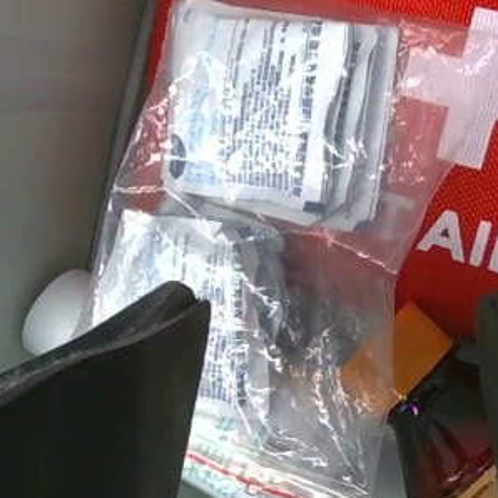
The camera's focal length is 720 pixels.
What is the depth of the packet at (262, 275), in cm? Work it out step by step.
True span ≈ 12.7 cm
Edges: (197, 485), (348, 5)
Span in the image = √((348 − 197)² + (485 − 5)²) = 503 px
Distance = focal length × true span / span in the image = 720 × 12.7 / 503 = 18.2 cm
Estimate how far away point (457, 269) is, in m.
0.18
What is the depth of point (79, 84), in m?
0.19
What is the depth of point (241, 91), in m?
0.17
